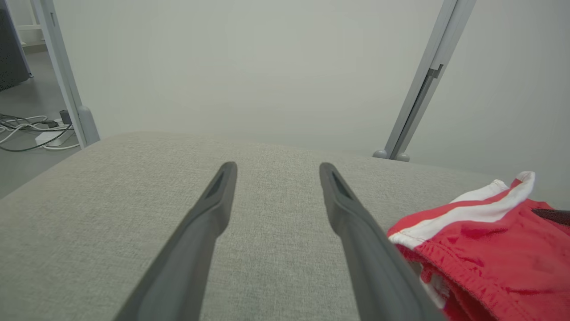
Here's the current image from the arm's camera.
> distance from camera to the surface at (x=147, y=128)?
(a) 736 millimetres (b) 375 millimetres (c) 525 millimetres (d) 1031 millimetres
(a) 736 millimetres
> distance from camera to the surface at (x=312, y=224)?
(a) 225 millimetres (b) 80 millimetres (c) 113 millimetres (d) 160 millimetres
(a) 225 millimetres
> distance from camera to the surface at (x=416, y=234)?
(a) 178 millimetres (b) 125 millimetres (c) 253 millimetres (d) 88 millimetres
(a) 178 millimetres
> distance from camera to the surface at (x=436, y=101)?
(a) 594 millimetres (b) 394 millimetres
(a) 594 millimetres
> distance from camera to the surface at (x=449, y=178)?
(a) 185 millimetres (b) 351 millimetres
(b) 351 millimetres
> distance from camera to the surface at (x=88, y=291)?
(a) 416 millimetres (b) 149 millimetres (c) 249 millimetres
(b) 149 millimetres
